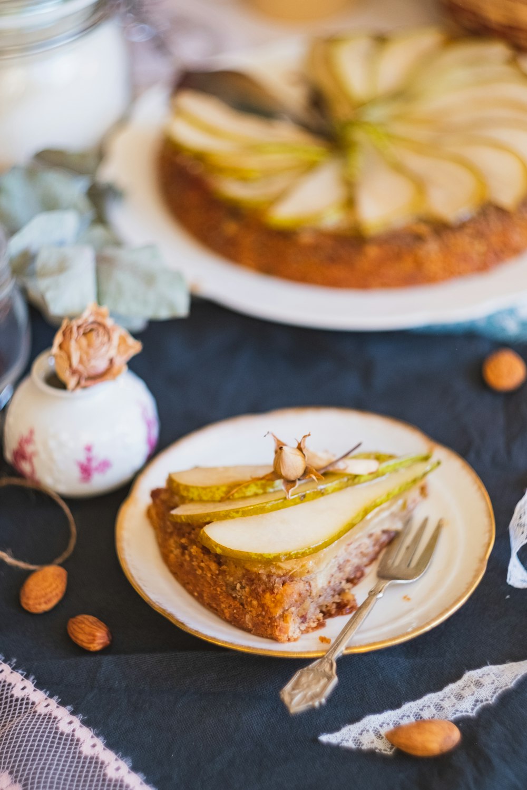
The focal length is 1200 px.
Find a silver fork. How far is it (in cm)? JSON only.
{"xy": [387, 573], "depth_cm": 54.1}
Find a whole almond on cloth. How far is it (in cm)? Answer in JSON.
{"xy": [425, 737], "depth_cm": 49.4}
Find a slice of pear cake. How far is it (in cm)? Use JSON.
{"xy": [281, 543], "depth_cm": 50.7}
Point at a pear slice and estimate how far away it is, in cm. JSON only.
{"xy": [280, 497], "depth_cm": 52.1}
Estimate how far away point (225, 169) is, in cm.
75.5
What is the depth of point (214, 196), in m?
0.77
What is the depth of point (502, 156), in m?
0.74
